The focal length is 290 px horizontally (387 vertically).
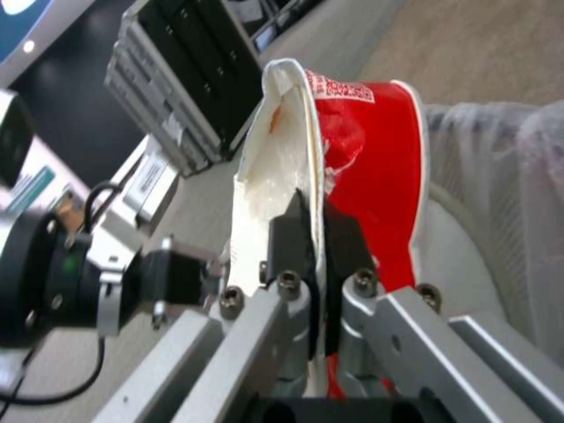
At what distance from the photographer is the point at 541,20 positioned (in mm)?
592

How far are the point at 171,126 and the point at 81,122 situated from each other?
11.483 ft

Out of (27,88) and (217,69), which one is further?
(27,88)

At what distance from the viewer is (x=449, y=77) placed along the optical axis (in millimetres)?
703

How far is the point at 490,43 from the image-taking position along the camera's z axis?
664 millimetres

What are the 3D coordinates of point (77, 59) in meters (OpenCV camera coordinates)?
(-2.979, -1.654, 4.091)

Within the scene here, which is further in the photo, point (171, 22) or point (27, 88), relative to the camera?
point (27, 88)

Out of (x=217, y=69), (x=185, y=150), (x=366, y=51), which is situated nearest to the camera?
(x=366, y=51)

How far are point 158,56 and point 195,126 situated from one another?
29.5cm

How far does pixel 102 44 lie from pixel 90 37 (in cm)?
15.6

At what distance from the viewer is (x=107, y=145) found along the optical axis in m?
4.177

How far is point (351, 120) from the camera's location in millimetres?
148

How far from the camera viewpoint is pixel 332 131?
0.486 feet

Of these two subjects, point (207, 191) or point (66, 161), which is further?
point (66, 161)

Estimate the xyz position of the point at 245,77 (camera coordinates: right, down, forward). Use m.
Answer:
(-0.207, -0.566, 1.596)

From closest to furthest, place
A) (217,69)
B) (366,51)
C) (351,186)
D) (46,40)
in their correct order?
1. (351,186)
2. (366,51)
3. (217,69)
4. (46,40)

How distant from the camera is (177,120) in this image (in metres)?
1.524

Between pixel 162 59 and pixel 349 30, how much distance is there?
94.4 cm

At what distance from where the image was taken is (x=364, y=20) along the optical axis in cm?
139.9

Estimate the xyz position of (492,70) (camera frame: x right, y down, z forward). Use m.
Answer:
(0.459, -0.230, 0.614)

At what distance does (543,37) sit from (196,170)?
1.618 m

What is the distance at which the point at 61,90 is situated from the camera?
4.047 meters

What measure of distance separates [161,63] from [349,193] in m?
1.396
